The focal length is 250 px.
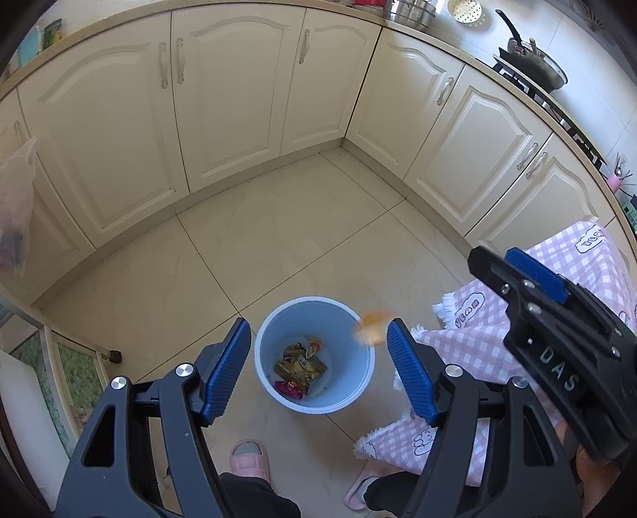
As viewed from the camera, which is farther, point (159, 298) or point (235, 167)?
point (235, 167)

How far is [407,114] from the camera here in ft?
2.97

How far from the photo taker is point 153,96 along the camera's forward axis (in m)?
0.44

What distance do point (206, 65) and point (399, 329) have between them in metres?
0.77

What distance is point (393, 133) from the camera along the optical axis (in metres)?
1.02

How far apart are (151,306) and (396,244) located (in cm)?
97.4

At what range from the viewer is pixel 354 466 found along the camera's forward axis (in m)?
0.54

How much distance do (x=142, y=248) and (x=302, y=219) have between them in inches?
25.34

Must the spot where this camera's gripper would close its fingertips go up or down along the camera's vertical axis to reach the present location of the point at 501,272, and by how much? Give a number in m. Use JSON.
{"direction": "up", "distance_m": 0.028}

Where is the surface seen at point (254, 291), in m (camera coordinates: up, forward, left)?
(-0.101, 0.780, 0.206)

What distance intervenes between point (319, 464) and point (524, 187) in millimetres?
1187

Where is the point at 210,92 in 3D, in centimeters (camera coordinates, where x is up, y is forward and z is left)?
(50.1, 56.0, 32.2)

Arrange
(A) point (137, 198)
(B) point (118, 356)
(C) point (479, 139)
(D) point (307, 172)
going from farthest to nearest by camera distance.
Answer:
(D) point (307, 172) > (C) point (479, 139) > (A) point (137, 198) > (B) point (118, 356)

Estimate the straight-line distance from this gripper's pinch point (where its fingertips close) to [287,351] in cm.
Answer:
58.5

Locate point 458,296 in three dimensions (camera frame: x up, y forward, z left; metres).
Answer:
(-0.078, 0.463, -0.298)

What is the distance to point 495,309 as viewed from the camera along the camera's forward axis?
333 mm

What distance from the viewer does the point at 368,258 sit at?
940 millimetres

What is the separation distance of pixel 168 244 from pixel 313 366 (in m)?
0.66

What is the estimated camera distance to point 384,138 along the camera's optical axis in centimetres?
107.4

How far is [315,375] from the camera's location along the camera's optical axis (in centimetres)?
64.2

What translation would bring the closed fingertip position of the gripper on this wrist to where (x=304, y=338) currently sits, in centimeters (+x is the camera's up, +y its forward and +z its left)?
(-19.1, 55.1, 4.0)

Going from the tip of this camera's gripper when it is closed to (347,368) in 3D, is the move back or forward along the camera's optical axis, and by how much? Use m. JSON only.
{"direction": "forward", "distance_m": 0.443}

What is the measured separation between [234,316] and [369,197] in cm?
80.1

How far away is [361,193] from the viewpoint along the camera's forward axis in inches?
44.51

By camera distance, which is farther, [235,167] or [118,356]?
[235,167]

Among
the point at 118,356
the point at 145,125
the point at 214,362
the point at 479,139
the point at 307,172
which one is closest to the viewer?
the point at 214,362

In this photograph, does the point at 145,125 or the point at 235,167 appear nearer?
the point at 145,125
